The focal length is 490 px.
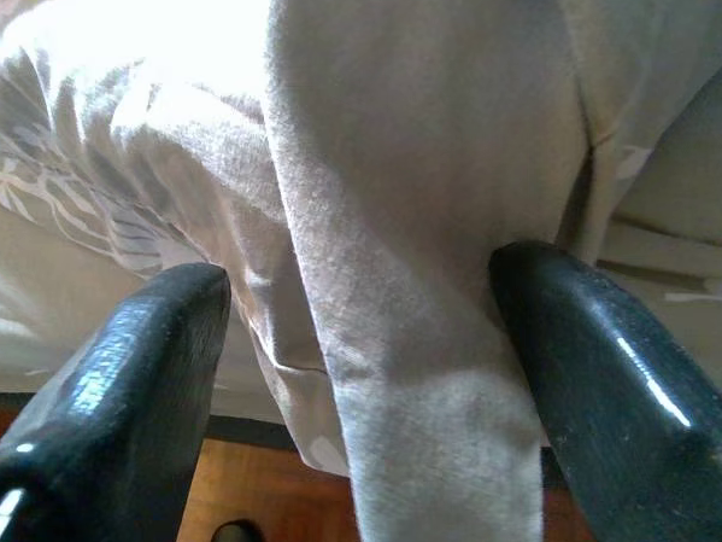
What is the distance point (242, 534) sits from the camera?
62.3cm

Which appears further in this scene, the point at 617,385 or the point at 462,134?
the point at 462,134

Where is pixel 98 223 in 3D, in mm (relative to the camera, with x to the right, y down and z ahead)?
(-126, -22, 231)

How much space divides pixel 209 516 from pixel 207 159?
68.7 centimetres

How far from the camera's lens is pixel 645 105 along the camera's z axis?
8.7 centimetres

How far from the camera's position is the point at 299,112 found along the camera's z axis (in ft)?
0.252

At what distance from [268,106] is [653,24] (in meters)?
0.066

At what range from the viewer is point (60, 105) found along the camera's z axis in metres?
0.139

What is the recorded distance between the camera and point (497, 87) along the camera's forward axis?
0.083 metres

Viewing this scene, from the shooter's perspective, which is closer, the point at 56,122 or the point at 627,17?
the point at 627,17

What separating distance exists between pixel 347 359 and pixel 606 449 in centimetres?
4.1

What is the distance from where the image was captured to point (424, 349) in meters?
0.082

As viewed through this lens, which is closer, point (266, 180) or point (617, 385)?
point (617, 385)

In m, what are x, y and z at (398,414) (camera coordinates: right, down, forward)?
(0.006, 0.024, 0.079)

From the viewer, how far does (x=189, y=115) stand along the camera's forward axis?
0.100 metres

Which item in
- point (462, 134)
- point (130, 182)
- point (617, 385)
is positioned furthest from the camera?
point (130, 182)

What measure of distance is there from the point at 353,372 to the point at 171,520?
0.036m

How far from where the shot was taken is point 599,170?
0.306 feet

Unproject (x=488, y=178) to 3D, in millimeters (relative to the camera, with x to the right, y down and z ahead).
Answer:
(24, -17, 90)

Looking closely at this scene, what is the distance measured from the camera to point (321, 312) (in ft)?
0.272

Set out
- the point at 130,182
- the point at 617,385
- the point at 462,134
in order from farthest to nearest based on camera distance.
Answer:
the point at 130,182 > the point at 462,134 > the point at 617,385

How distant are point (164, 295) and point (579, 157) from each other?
78 millimetres
